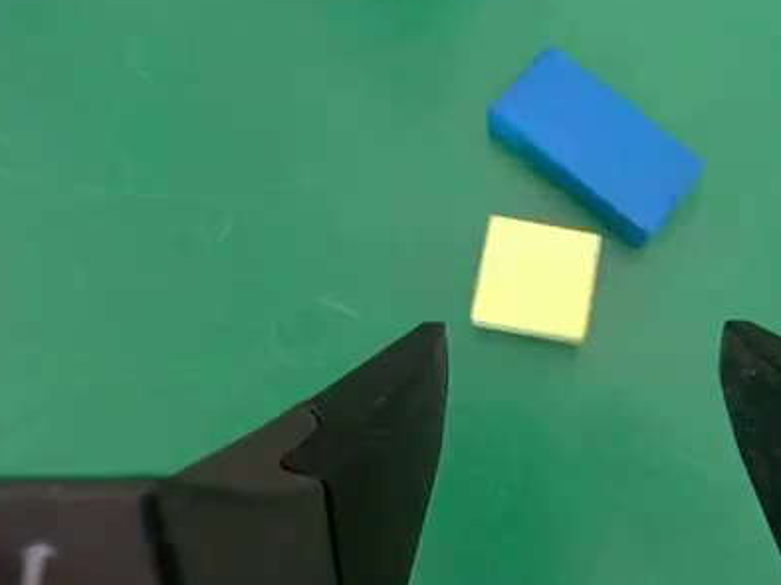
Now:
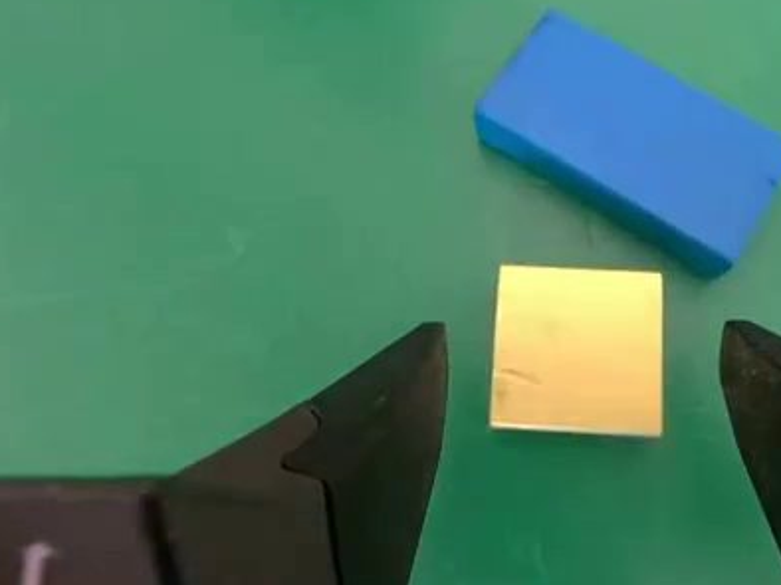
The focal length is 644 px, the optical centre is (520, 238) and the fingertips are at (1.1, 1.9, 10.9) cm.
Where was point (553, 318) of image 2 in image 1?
[523, 257]
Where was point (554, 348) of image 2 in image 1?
[521, 276]
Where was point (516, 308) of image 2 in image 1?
[497, 243]
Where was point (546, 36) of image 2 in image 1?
[546, 67]
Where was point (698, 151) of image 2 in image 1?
[636, 157]
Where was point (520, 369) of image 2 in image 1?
[496, 288]
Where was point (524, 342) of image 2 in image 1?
[501, 271]
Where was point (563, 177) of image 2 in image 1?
[543, 162]
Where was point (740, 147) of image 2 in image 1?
[665, 159]
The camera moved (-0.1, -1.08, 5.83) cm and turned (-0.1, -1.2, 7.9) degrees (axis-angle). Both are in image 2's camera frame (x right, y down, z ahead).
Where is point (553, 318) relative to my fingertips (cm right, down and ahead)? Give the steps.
Match in image 1: (523, 257)
Lens distortion: small
With the camera's turn undone = (523, 257) rotated by (0.1, 1.2, -7.9) degrees = (539, 254)
Parallax in y = 254 - 318 = -64 px
Pixels from centre = 254 - 238 = 16 px
Depth = (focal length * move down - pixels from centre * move ahead) / parallax = (644 * (-1.08) - 16 * 5.83) / (-64) = (-695.52 - 93.28) / (-64) = -788.8 / (-64) = 12.3 cm
Right of the camera = (x - centre x) * depth / focal length = (553 - 520) * 12.3 / 644 = 0.6 cm
Down from the camera = (y - centre y) * depth / focal length = (318 - 238) * 12.3 / 644 = 1.5 cm
Offset = (right, down, depth) - fingertips = (0.6, 1.5, 12.3) - (1.1, 1.9, 10.9) = (-0.5, -0.4, 1.4) cm
Would the fingertips close on that exact spot? maybe
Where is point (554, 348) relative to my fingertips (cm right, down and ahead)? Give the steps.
Match in image 1: (521, 276)
Lens distortion: small
With the camera's turn undone = (521, 276) rotated by (0.1, 1.2, -7.9) degrees = (540, 273)
Parallax in y = 273 - 348 = -75 px
Pixels from centre = 273 - 238 = 35 px
Depth = (focal length * move down - pixels from centre * move ahead) / parallax = (644 * (-1.08) - 35 * 5.83) / (-75) = (-695.52 - 204.05) / (-75) = -899.57 / (-75) = 12.0 cm
Right of the camera = (x - centre x) * depth / focal length = (554 - 520) * 12.0 / 644 = 0.6 cm
Down from the camera = (y - centre y) * depth / focal length = (348 - 238) * 12.0 / 644 = 2.0 cm
Offset = (right, down, depth) - fingertips = (0.6, 2.0, 12.0) - (1.1, 1.9, 10.9) = (-0.5, 0.1, 1.1) cm
Would the fingertips close on that exact spot? maybe
